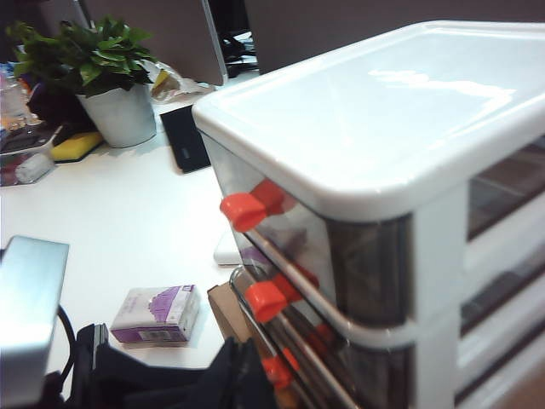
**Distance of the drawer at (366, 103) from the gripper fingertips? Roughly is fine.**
0.10 m.

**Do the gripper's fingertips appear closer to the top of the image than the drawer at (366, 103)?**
No.

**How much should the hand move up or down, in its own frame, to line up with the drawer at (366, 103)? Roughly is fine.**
Up: 0.04 m.

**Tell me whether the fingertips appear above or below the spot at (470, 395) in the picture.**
Above.

